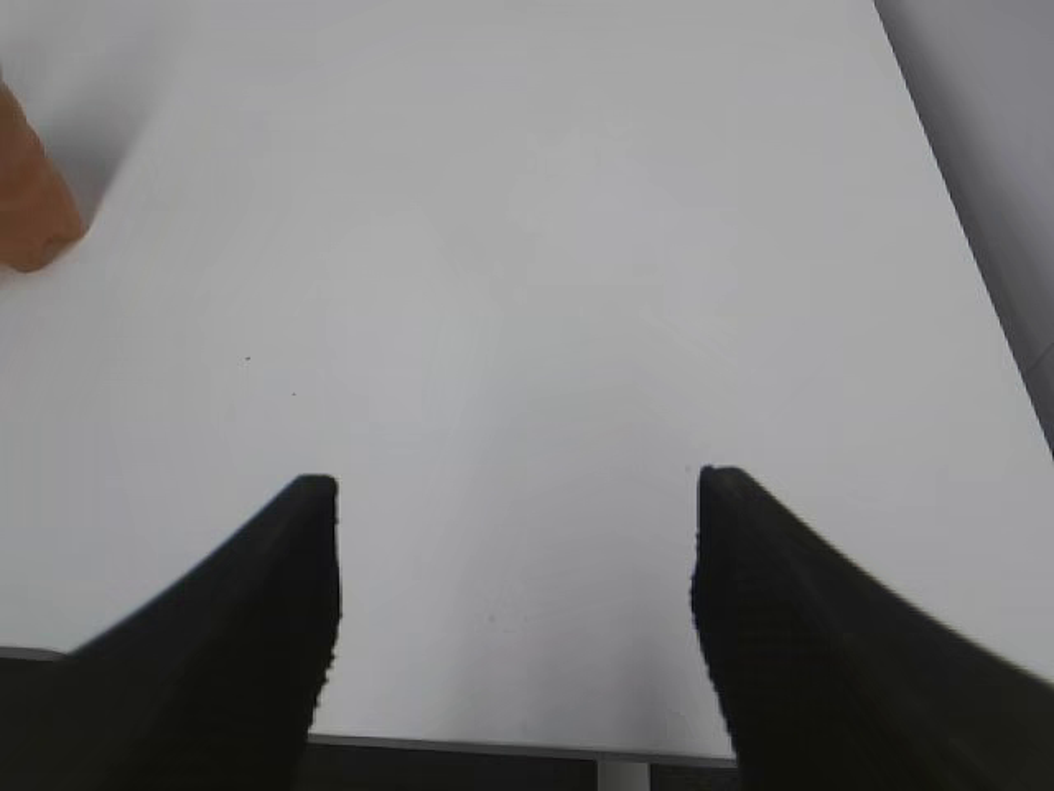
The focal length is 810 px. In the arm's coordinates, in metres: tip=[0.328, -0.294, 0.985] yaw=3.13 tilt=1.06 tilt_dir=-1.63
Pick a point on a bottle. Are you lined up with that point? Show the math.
Bottle: pixel (30, 188)
Where the gripper would land if lowered vertically: (465, 783)
Offset right in the picture ≈ -0.217 m
Offset up in the picture ≈ 0.254 m
Picture right, in the arm's axes = (cos(yaw), sin(yaw)) = (cos(3.13), sin(3.13)) = (-1.000, 0.012)
Picture up, in the arm's axes = (-sin(yaw), cos(yaw)) = (-0.012, -1.000)
Move = offset right × picture right + offset up × picture up = -0.217 × (-1.000, 0.012) + 0.254 × (-0.012, -1.000) = (0.214, -0.257) m
Target = tip + move = (0.328, -0.294) + (0.214, -0.257) = (0.542, -0.551) m
Length of the move = √(0.214² + (-0.257)²) = 0.334 m
Lined up (within 0.02 m)? 0.334 ≥ 0.02, so no
